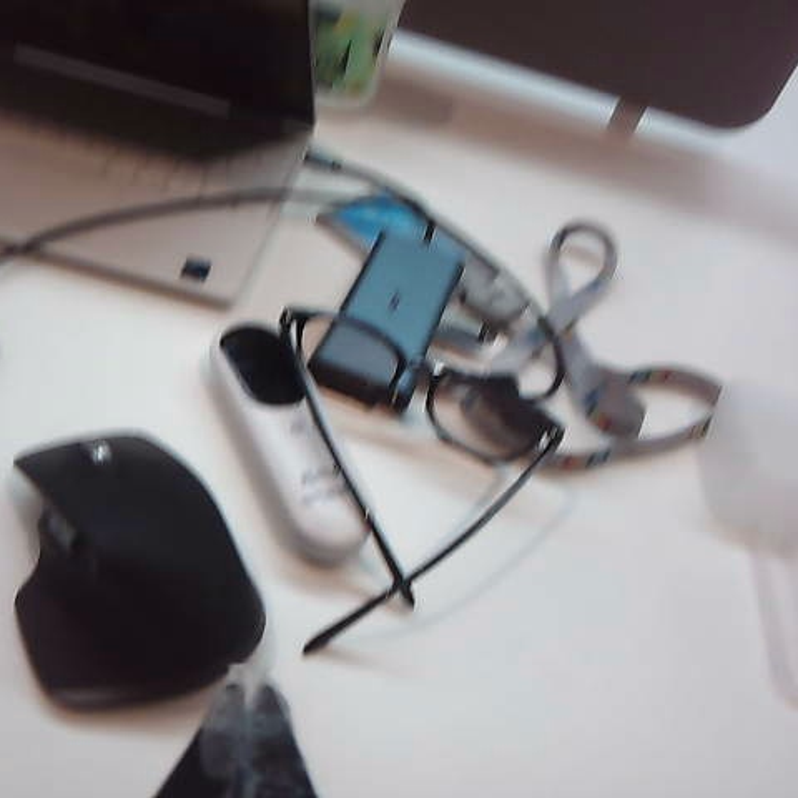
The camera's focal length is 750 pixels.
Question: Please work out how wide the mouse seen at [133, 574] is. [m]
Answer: 0.081 m

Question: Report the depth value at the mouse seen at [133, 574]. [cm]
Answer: 24.9 cm

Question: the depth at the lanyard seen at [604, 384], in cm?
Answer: 40.4 cm

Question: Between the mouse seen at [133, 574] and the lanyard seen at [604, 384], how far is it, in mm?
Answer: 272 mm

